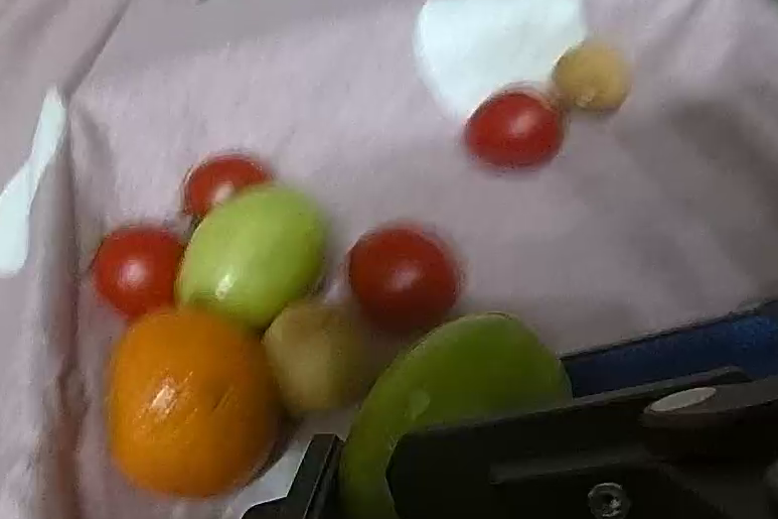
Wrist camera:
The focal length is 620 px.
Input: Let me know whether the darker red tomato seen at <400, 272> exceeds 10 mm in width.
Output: Yep.
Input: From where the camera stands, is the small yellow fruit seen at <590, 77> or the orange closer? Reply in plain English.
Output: Going with the orange.
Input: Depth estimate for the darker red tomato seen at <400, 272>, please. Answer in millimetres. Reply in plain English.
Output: The camera is 152 mm from the darker red tomato seen at <400, 272>.
